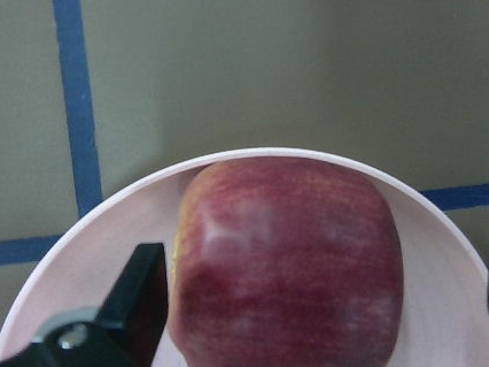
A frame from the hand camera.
Is the left half of the image free of the part of the plate located at 451,359?
yes

If this photo were flipped vertically, which side would the plate located at 451,359 be on, left or right?
right

